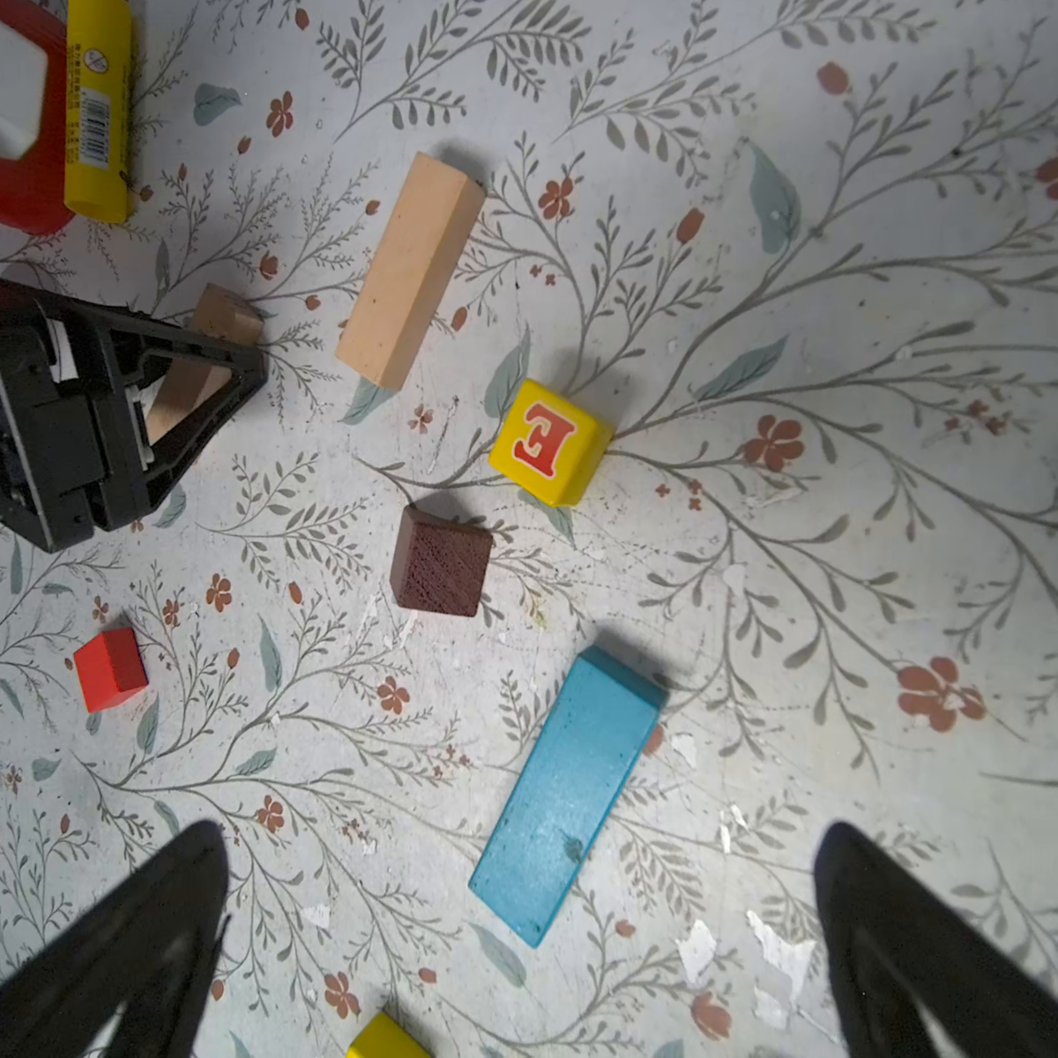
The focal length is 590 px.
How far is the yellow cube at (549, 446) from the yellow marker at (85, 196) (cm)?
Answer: 27 centimetres
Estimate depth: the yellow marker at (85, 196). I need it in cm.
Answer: 28 centimetres
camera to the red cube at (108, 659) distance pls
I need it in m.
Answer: 0.29 metres
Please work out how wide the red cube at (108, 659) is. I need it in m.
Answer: 0.03 metres
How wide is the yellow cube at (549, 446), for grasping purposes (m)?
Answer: 0.03 metres
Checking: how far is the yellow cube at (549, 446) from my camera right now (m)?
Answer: 0.18 metres
